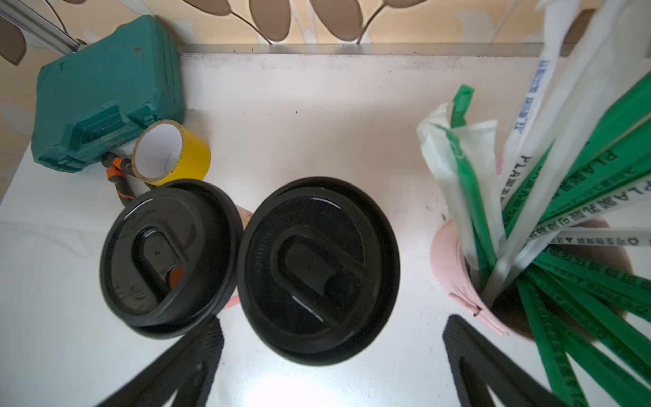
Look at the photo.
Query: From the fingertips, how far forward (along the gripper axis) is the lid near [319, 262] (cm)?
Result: 2.4
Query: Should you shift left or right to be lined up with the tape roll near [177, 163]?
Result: left
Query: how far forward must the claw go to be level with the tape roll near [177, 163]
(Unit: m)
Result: 0.234
